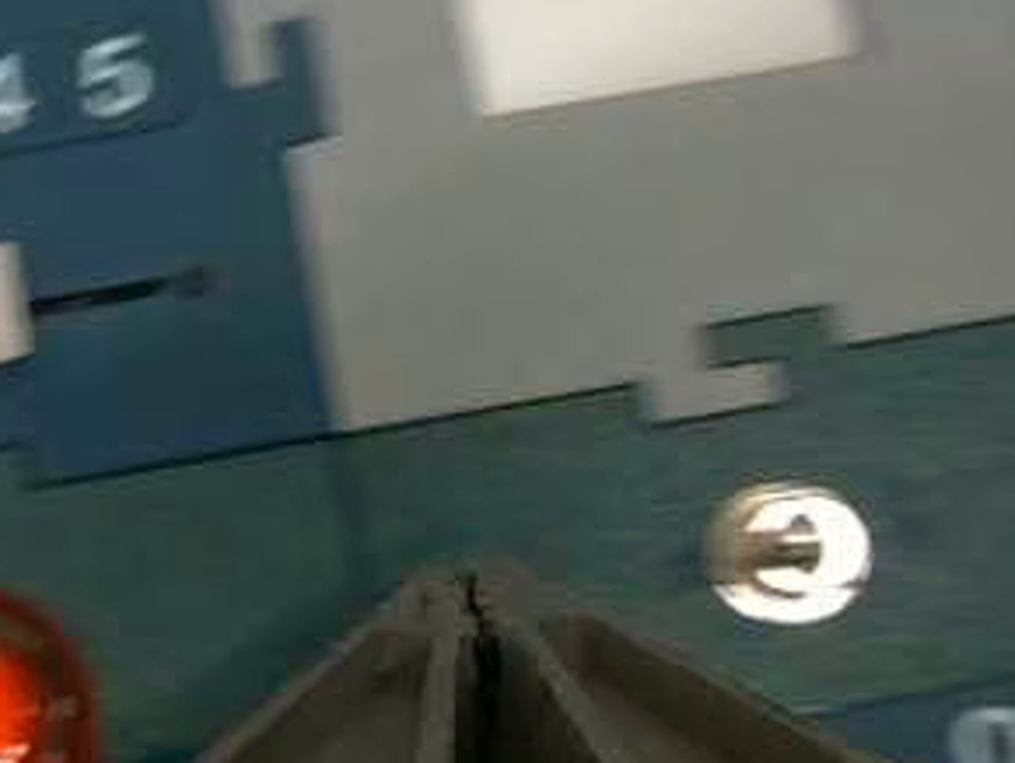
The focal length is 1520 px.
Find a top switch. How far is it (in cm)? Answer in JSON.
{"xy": [789, 547], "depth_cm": 17.9}
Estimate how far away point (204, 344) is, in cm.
18.4
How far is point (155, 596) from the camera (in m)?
0.18
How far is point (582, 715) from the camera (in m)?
0.10
